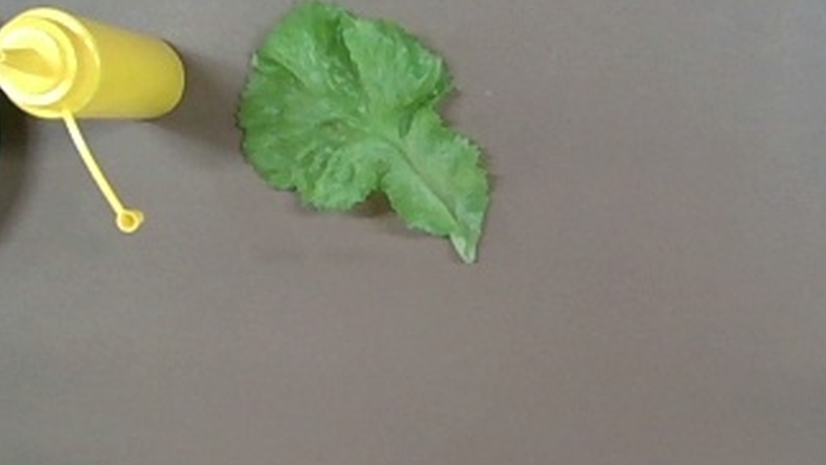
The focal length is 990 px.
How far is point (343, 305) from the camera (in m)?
0.605
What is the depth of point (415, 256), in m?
0.598
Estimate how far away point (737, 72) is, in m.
0.570
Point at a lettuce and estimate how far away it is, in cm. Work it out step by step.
Location: (361, 136)
Edges: (245, 77), (484, 161)
Size in pixels = √((484 − 245)² + (161 − 77)²) = 253 px
True size ≈ 14.6 cm
Distance = focal length × true size ÷ size in pixels = 990 × 14.6 ÷ 253 = 57.1 cm
